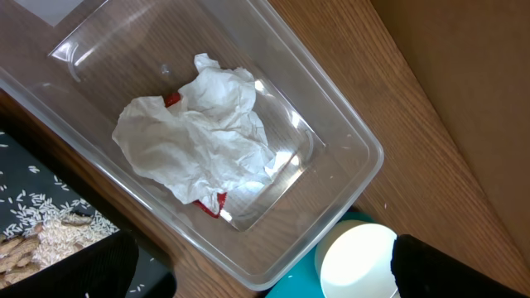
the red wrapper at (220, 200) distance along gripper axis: 15.5 centimeters
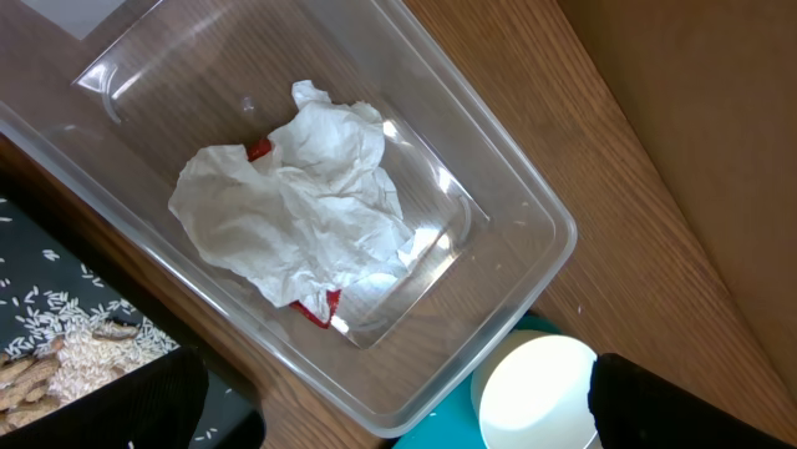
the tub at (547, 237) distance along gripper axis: 17.2 centimeters
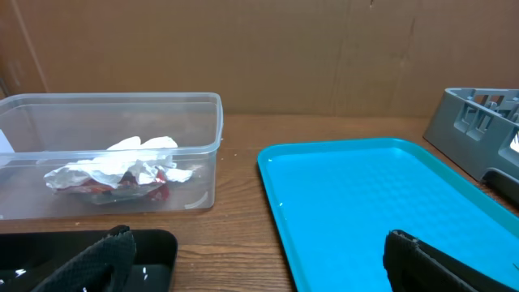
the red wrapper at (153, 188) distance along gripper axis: 18.4 centimeters
